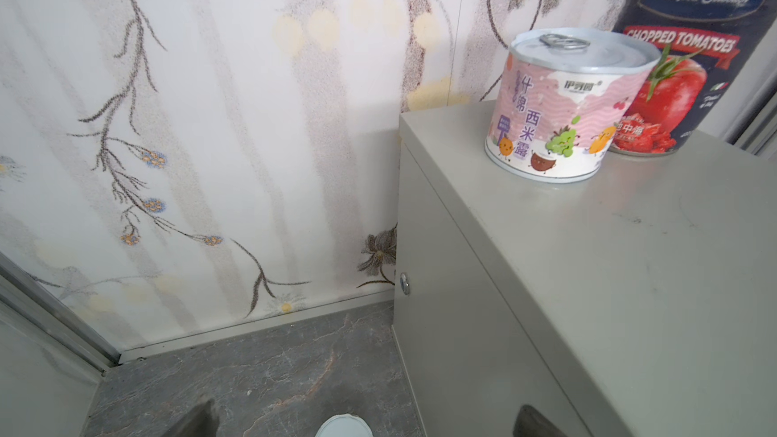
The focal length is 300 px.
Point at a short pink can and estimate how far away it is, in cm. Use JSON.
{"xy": [575, 74], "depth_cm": 15.0}
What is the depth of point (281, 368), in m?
0.478
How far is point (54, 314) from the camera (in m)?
0.429
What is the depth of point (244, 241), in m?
0.456
